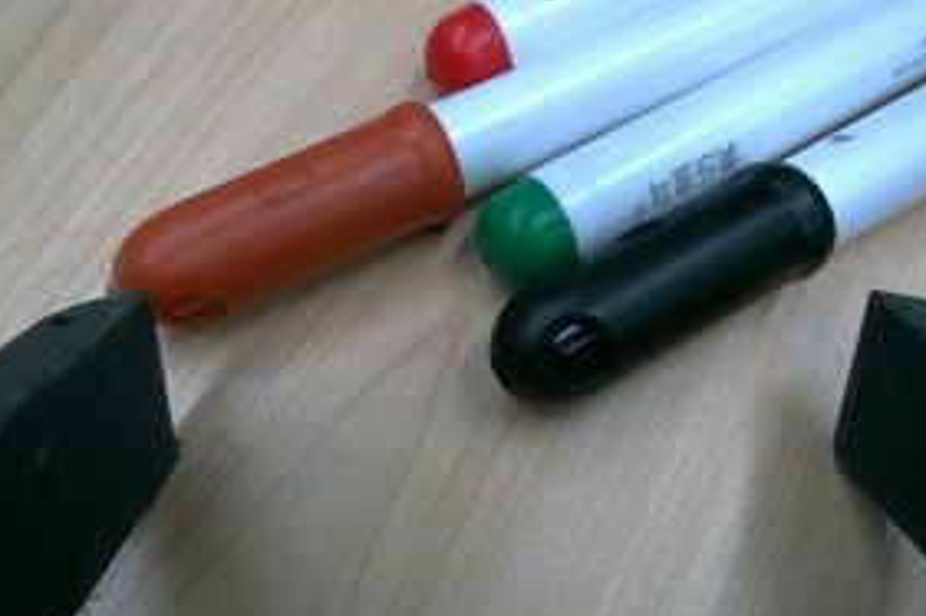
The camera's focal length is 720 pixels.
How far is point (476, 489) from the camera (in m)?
0.094
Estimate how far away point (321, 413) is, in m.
0.098
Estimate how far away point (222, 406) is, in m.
0.098
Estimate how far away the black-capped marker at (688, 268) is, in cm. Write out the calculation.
Real span ≈ 4.8 cm
Endpoints: (495, 372), (823, 197)
Span in the image = √((823 - 495)² + (372 - 197)²) = 372 px
Distance = focal length · real span / span in the image = 720 · 4.8 / 372 = 9.3 cm
